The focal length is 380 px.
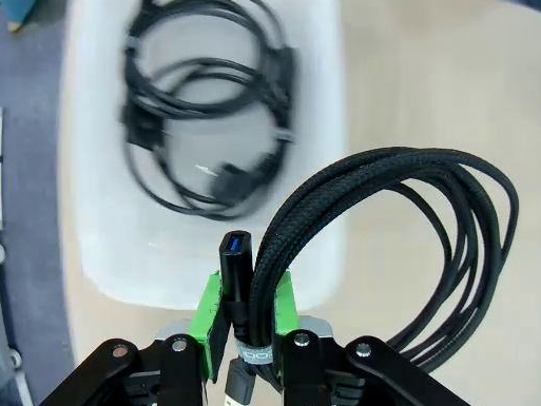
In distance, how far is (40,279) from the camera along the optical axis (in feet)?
4.341

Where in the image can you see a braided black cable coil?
(408, 244)

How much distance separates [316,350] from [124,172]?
0.331 metres

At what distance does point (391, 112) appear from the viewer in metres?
0.389

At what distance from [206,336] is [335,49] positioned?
13.95 inches

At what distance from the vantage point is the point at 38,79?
1251mm

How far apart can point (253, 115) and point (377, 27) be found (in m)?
0.170

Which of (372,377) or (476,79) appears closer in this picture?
(372,377)

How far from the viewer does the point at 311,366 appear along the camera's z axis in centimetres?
9.4

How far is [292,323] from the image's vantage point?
11.6cm

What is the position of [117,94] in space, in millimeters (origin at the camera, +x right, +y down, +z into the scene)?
(-147, -105, 338)

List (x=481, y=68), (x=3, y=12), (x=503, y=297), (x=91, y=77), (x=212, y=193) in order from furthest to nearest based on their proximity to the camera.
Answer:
(x=3, y=12) > (x=503, y=297) > (x=481, y=68) > (x=212, y=193) > (x=91, y=77)

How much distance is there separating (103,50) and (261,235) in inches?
9.54

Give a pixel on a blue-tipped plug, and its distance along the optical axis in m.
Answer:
(235, 255), 0.132 m

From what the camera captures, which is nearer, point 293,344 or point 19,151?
point 293,344

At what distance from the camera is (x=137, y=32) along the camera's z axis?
330 mm

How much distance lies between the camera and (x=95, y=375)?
0.289 ft

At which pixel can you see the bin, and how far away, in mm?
[102, 201], 317 mm

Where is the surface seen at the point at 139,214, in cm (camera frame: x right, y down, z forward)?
(-14.1, 1.3, 39.5)

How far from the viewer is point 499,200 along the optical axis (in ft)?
1.299
